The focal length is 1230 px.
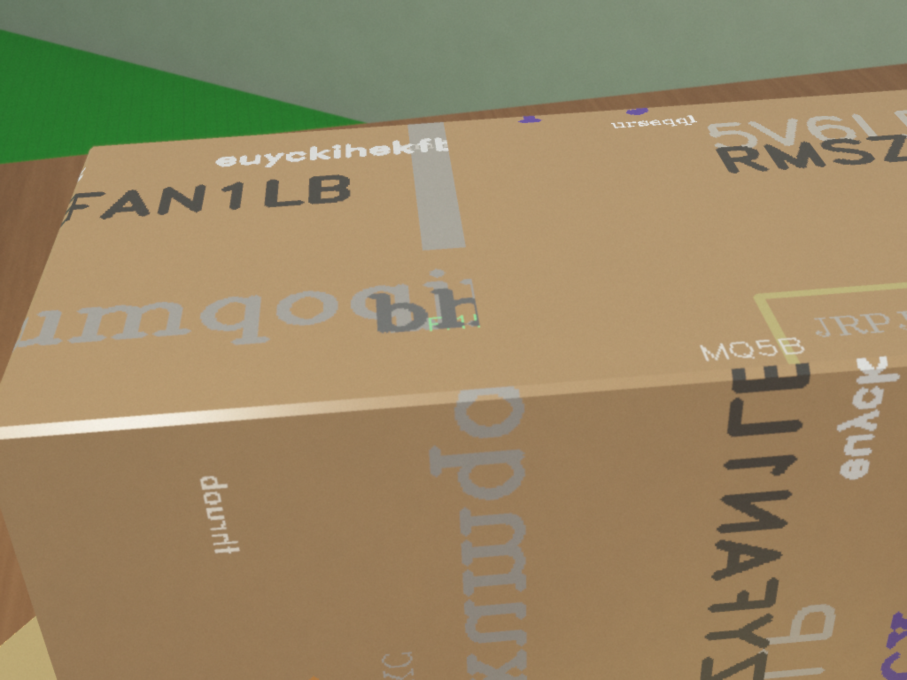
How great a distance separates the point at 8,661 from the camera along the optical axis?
0.202 metres

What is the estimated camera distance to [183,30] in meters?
2.772

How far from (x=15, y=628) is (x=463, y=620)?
193 mm

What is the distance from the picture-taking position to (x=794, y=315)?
125 millimetres

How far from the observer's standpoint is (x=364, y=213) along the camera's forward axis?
146 millimetres

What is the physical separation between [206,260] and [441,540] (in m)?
0.042

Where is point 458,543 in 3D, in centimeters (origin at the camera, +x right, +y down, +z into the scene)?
(0.1, 2.1, 12.6)

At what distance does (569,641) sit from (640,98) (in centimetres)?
42.4

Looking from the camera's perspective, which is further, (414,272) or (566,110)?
(566,110)

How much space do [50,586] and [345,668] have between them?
0.033 metres

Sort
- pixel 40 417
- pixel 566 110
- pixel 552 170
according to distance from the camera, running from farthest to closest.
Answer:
1. pixel 566 110
2. pixel 552 170
3. pixel 40 417

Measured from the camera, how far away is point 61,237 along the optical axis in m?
0.144

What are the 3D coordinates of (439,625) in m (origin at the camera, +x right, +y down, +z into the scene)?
(-0.001, 0.031, 0.133)

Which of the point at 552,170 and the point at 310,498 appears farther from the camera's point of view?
the point at 552,170

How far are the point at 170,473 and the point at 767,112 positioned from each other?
0.312 ft

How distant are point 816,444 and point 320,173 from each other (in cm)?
7.0

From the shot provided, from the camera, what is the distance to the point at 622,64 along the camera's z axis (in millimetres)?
2169

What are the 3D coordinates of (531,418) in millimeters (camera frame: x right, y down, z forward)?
(7, 8, 118)

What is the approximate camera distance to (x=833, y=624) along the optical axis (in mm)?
138

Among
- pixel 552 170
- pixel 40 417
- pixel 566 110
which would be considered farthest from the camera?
pixel 566 110

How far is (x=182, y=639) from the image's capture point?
0.131 m

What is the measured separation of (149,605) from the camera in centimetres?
12.8
